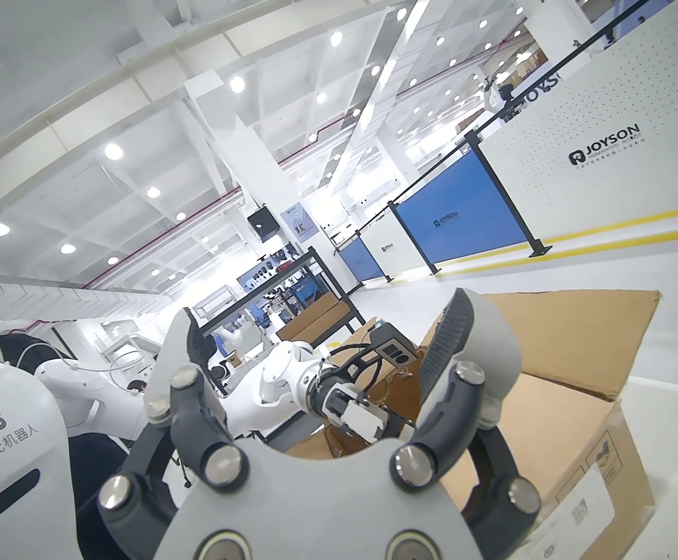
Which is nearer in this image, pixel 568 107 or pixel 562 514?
pixel 562 514

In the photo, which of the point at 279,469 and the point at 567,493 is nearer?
the point at 279,469

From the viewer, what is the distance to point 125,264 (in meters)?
5.432

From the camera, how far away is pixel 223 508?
0.210 ft

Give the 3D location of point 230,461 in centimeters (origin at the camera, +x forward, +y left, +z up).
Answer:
(6.6, 2.7, -4.4)

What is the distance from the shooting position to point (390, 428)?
31.4cm

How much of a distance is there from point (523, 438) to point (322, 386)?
0.747 ft

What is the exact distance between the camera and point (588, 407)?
0.205 meters

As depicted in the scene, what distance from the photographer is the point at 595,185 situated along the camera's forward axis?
1.525 metres

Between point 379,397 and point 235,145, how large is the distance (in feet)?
13.691

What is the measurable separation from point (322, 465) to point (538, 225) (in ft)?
8.457

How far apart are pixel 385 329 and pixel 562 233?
7.579 feet

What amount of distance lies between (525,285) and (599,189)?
0.778 m

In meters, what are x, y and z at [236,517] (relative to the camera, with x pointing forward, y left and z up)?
(0.063, 0.024, -0.057)

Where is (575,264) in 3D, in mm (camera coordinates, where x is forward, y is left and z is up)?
(1627, -1617, 167)

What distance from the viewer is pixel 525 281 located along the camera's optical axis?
5.969 feet

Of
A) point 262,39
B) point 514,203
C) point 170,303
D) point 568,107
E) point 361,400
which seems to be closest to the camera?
point 361,400

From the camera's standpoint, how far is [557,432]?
20.8 centimetres

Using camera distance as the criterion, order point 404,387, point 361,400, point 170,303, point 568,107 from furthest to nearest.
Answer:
point 170,303
point 568,107
point 404,387
point 361,400

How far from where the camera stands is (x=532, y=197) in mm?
1878

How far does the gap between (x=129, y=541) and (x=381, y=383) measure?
1.511 feet

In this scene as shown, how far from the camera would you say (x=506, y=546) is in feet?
0.211

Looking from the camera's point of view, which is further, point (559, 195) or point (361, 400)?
point (559, 195)
